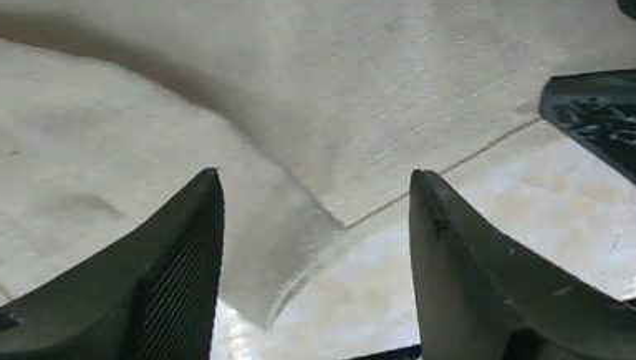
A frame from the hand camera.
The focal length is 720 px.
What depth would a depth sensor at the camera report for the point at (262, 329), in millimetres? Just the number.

263

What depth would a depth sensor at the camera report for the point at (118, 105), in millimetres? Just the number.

203

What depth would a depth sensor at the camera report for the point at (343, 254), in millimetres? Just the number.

252

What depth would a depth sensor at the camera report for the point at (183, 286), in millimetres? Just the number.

107

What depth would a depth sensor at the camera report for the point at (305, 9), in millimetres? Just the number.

196

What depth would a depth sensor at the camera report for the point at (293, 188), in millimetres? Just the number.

231

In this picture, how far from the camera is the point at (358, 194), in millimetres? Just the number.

238

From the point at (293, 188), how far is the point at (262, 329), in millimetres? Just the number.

61

